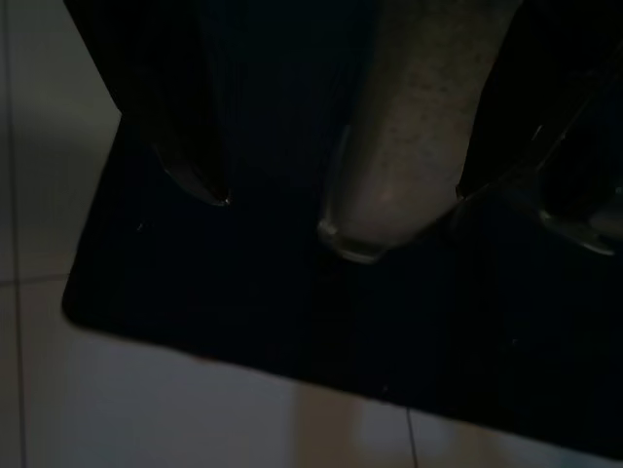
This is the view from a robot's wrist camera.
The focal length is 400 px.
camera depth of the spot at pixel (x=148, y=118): 2.8 inches
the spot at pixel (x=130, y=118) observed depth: 2.8 inches
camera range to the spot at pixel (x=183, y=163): 3.2 inches
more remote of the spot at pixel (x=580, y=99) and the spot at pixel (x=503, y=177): the spot at pixel (x=503, y=177)
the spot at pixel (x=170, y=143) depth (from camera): 3.0 inches
